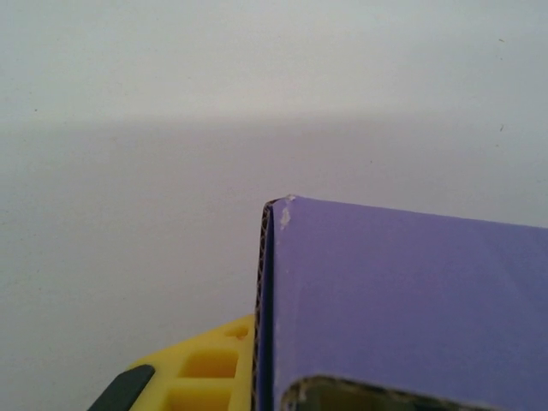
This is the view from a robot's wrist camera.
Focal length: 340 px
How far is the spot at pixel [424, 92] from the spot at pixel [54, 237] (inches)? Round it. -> roughly 9 inches
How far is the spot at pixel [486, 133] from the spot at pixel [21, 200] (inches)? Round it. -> roughly 11 inches
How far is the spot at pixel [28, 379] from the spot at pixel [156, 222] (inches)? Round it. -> roughly 3 inches
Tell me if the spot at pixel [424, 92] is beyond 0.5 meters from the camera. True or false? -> false
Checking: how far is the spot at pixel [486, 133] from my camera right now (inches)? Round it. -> roughly 9 inches
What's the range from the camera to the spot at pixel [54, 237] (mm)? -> roughly 124 millimeters
